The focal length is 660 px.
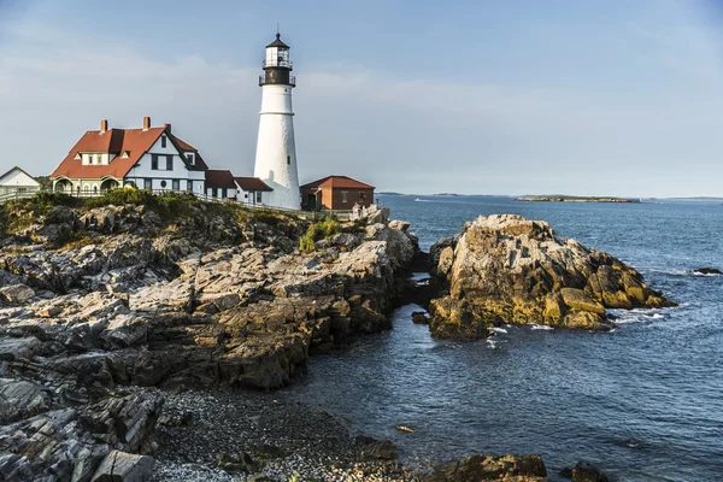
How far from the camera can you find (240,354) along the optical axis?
92.6 feet

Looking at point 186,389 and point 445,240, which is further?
point 445,240

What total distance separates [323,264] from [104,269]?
13487 mm

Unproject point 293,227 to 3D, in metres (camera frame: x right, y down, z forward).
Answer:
(-5.28, -1.07, 50.88)

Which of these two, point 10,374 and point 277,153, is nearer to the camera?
point 10,374

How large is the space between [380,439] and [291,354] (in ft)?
24.8

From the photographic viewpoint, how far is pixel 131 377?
2642cm

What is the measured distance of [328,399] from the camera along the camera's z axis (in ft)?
87.8

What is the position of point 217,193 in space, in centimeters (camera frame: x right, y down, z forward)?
(-1266, -419, 5772)

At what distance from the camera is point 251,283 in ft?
122

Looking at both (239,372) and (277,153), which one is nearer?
(239,372)

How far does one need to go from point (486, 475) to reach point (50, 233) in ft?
109

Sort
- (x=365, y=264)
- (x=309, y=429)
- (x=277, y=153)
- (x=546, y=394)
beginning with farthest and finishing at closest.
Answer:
(x=277, y=153) → (x=365, y=264) → (x=546, y=394) → (x=309, y=429)

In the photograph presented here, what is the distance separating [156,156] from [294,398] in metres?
33.0

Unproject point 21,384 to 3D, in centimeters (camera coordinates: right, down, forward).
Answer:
(-1095, 463, 2111)

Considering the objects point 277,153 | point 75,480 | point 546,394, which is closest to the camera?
point 75,480

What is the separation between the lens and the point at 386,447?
21.8 m

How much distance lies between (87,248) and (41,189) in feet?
44.6

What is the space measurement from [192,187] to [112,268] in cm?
1752

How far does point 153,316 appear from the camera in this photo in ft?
104

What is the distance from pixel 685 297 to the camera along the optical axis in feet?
161

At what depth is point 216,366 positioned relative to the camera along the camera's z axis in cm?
2756

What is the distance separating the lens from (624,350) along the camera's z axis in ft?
113
